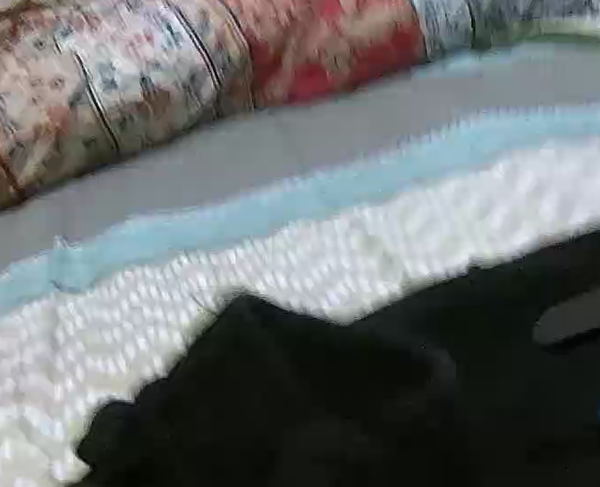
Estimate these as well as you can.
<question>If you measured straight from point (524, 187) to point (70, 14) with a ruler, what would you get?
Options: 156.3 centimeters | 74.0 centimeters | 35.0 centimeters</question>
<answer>74.0 centimeters</answer>
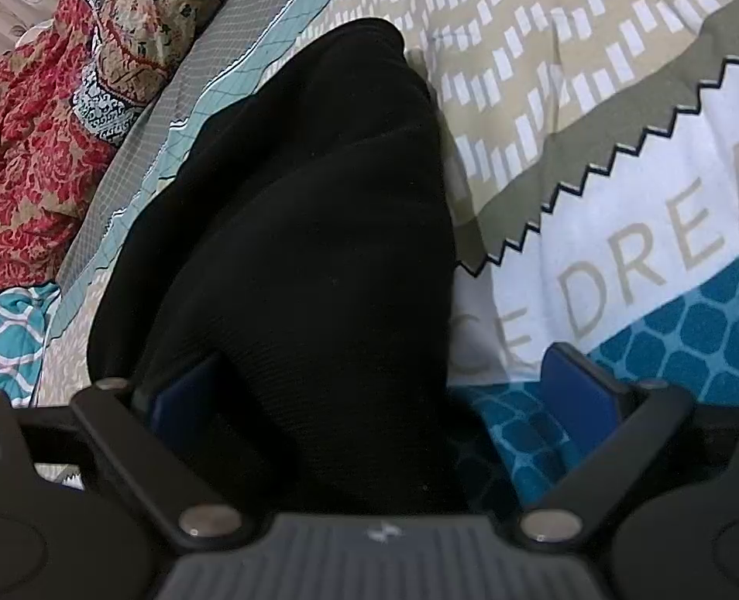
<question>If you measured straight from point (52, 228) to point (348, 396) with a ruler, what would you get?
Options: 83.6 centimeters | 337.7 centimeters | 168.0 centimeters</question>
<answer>83.6 centimeters</answer>
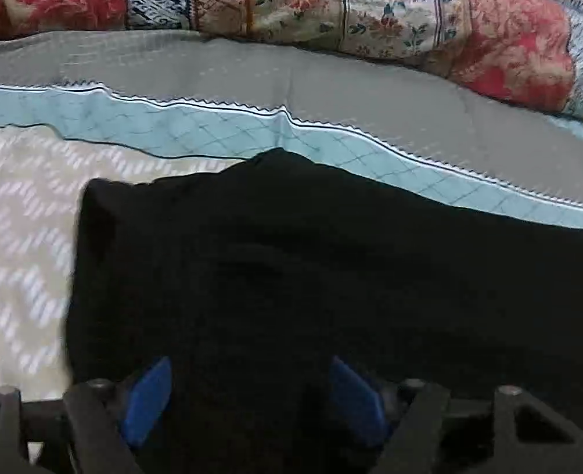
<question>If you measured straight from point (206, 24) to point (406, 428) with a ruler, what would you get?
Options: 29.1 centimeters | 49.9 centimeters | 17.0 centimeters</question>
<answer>49.9 centimeters</answer>
